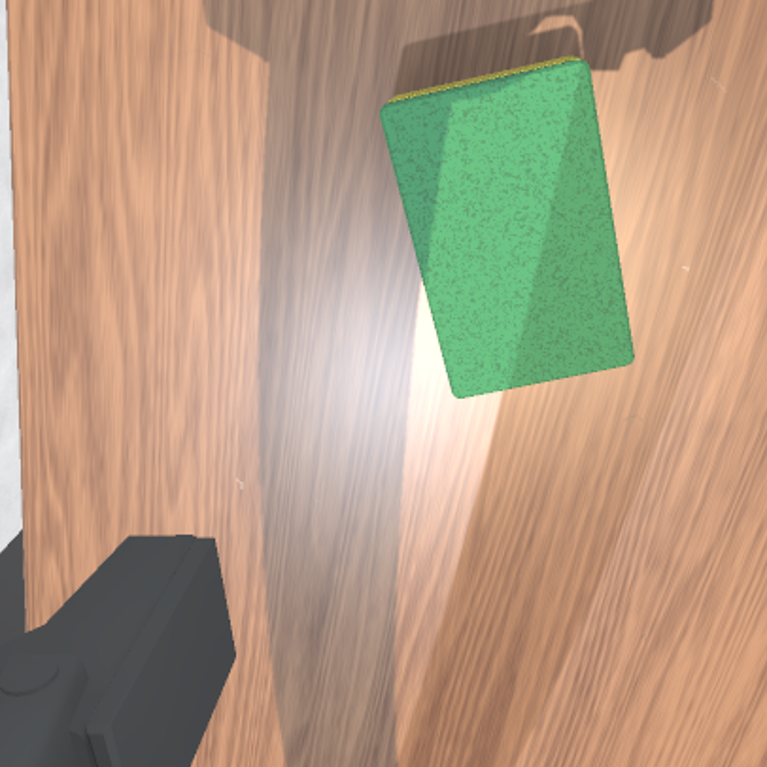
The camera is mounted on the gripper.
| required lateral move for the point at (240, 310) | left |
| required lateral move for the point at (681, 74) | right |
| planar fingertip move to the sponge | 0.1 inches right; 0.2 inches up |
